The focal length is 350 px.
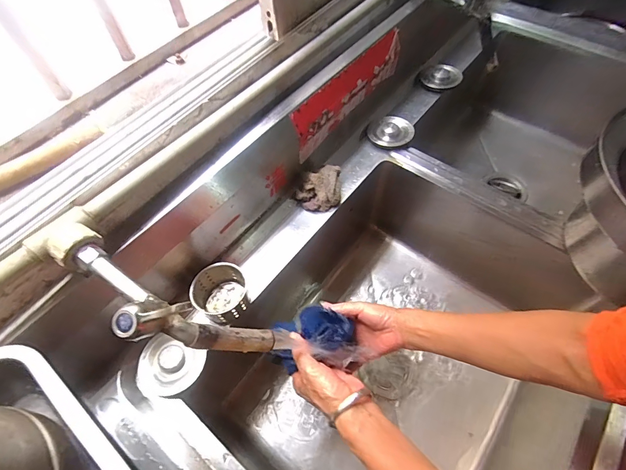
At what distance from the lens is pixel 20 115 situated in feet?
1.616

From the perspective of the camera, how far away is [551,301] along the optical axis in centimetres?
61.4

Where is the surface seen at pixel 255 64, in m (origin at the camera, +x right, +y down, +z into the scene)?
(-0.078, -0.232, 0.471)

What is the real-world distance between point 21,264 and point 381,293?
0.591 meters

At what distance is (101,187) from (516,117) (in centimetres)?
109.5

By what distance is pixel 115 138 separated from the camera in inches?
16.61

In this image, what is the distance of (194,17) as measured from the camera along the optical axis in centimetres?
71.5

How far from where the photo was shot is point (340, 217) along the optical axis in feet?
2.709

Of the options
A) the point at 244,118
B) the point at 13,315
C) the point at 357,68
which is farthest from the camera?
the point at 357,68

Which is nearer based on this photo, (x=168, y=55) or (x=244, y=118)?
(x=244, y=118)

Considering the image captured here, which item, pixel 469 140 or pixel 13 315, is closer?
pixel 13 315

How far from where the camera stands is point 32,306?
0.352 metres

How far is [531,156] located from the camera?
0.931 metres

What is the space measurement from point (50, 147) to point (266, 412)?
535mm

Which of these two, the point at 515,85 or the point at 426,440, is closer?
the point at 426,440

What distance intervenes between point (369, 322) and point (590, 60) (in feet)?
2.978

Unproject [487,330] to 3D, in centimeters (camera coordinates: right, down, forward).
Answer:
(20.2, 11.1, 40.3)

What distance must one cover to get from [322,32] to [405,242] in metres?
0.456

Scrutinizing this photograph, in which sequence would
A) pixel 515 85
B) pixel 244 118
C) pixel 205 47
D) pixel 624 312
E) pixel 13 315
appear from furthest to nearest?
pixel 515 85 > pixel 205 47 > pixel 244 118 > pixel 13 315 > pixel 624 312

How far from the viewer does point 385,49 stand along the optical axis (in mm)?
607

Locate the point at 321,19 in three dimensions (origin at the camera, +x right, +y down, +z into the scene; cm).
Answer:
(1.3, -33.8, 54.3)

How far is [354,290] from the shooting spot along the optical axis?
0.735 m

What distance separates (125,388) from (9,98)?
0.425 m
